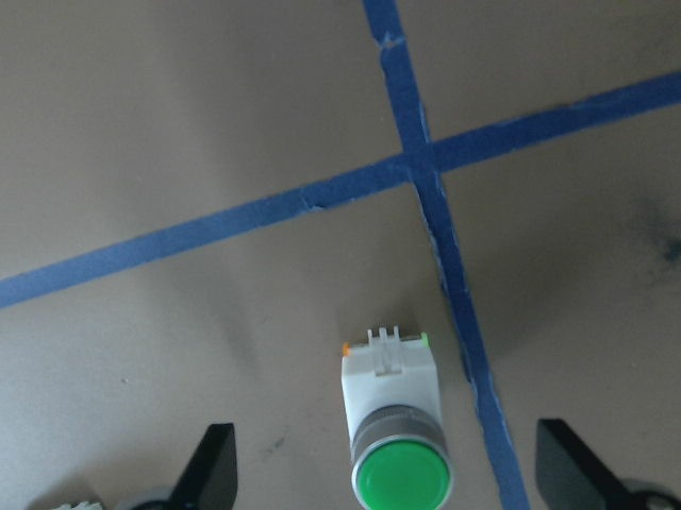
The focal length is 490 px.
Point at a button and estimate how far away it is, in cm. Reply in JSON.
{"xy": [391, 420], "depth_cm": 13.4}
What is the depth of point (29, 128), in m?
0.16
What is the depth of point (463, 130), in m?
0.16
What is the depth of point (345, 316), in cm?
18.1
